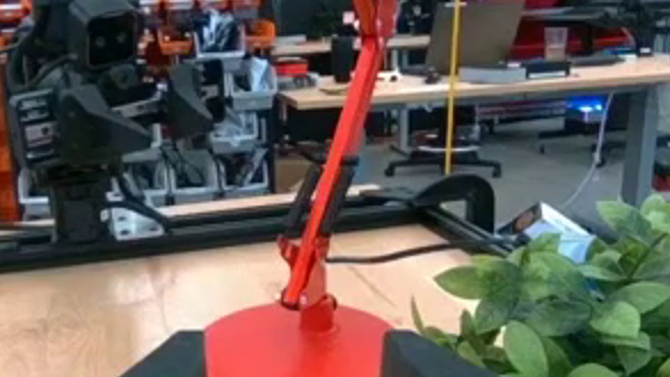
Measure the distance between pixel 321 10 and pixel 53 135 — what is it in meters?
3.398

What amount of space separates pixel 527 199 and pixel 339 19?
4.161 feet

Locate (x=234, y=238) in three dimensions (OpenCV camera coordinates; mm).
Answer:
(-106, 52, 760)

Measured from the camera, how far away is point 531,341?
298 mm

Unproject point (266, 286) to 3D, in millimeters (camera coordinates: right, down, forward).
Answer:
(-63, 87, 651)

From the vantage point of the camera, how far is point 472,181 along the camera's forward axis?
0.836m

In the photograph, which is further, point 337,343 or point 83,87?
point 83,87

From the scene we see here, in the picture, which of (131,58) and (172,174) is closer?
(131,58)

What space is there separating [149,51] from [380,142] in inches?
141.48

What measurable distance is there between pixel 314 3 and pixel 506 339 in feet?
12.007

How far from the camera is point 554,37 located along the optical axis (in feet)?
9.614

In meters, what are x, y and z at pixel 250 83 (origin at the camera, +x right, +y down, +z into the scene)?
(-0.261, -0.314, 2.231)

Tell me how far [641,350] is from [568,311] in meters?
0.028

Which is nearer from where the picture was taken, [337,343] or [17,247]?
[337,343]

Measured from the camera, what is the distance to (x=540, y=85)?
254.1 centimetres

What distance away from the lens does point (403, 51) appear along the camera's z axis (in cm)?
348.2

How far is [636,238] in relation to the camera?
31.9 centimetres

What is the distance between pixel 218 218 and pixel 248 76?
147.3 cm

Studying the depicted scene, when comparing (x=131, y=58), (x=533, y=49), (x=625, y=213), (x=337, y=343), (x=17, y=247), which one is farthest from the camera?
(x=533, y=49)

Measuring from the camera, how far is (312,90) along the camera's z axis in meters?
2.472

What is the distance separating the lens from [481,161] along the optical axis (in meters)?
4.187

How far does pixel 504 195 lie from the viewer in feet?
12.045

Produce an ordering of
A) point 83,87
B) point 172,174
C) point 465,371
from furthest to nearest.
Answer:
point 172,174 → point 83,87 → point 465,371
